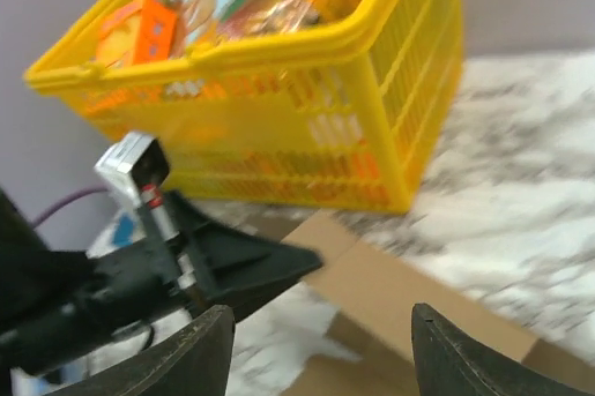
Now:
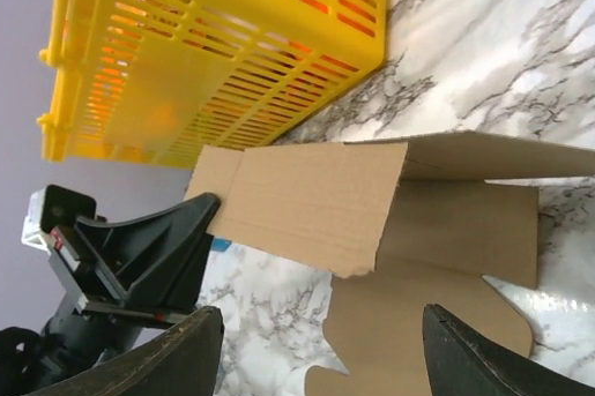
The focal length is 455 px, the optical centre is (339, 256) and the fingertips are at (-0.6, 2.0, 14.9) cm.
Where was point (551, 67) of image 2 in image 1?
[535, 294]
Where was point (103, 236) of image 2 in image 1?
[194, 220]
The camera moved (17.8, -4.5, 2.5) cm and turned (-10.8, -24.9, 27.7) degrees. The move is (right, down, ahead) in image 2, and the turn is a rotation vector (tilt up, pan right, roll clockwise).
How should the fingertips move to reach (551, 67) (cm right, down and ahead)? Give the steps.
Match in image 1: (535, 294)
Lens distortion: small
Corrected for the turn = (535, 294) rotated by (10.8, 24.9, -27.7) degrees = (817, 12)
Parallax in x = 817 - 551 = 266 px
Pixels from centre = 817 - 339 = 478 px
Depth = (focal length × move right - pixels from centre × move ahead) / parallax = (455 × 17.8 - 478 × 2.5) / 266 = (8099 - 1195) / 266 = 6904 / 266 = 26.0 cm
Right of the camera ≈ 12.2 cm
Down from the camera ≈ -10.9 cm
From the fingertips = (right, down, depth) - fingertips = (12.2, -10.9, 26.0) - (-0.6, 2.0, 14.9) = (12.8, -12.9, 11.1) cm
Between the fingers? no
